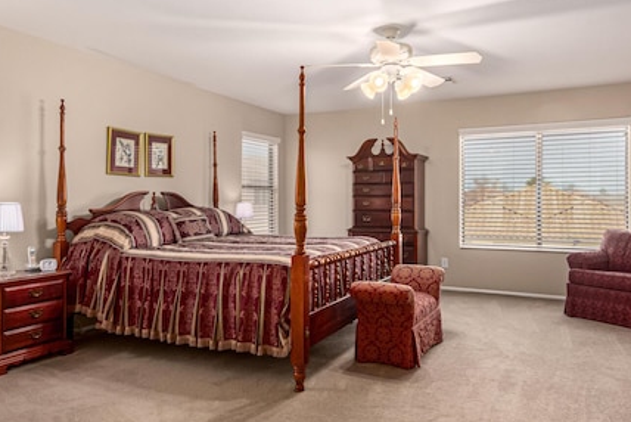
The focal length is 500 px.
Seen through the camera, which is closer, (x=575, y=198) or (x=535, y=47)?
(x=535, y=47)

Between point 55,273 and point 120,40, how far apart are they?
6.54ft

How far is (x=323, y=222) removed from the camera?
759cm

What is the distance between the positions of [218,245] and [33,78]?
2096mm

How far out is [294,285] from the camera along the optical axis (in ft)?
10.9

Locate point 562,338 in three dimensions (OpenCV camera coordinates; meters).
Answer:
(2.18, 1.12, 4.47)

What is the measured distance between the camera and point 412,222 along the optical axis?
657 centimetres

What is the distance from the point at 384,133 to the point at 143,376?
189 inches

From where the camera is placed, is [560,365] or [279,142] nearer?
[560,365]

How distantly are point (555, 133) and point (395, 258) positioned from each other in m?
2.77

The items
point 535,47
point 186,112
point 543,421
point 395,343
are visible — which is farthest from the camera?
point 186,112

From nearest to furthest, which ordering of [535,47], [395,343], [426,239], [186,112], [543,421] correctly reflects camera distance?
[543,421], [395,343], [535,47], [186,112], [426,239]

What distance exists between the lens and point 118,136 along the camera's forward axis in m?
4.93

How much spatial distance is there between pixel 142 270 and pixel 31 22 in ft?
6.87

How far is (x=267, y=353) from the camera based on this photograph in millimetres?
3416

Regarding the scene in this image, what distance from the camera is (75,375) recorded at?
3560 millimetres

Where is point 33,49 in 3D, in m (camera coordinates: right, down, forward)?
(-2.37, -1.36, 4.13)

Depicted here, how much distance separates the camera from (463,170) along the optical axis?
671 cm

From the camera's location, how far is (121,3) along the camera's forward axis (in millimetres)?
3382

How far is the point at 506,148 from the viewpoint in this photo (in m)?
6.46

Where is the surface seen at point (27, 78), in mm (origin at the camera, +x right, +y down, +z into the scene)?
(-2394, -1099, 4096)

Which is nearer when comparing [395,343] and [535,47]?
[395,343]

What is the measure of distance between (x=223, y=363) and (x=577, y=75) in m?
4.66
